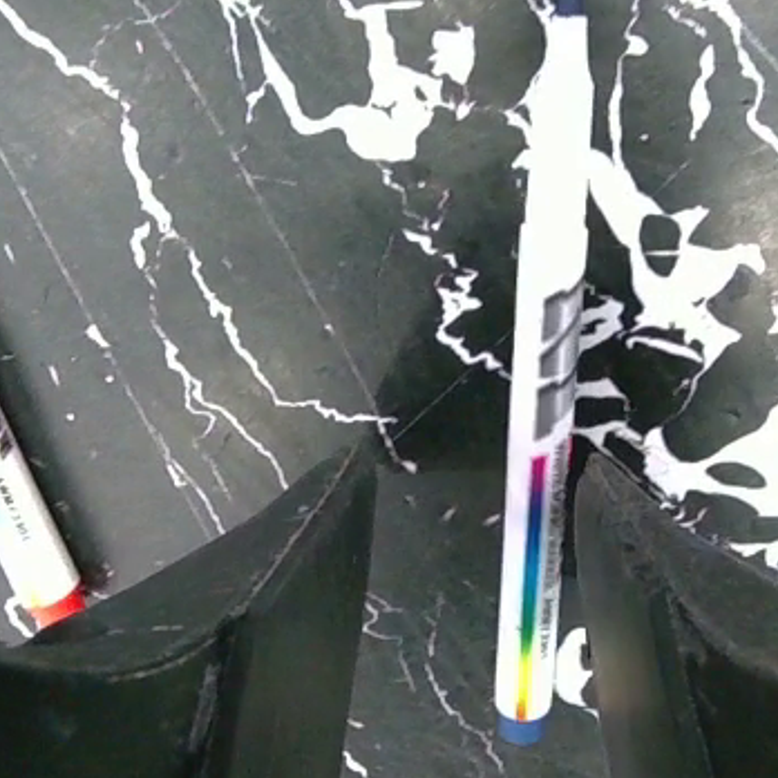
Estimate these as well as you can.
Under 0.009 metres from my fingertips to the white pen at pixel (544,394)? No.
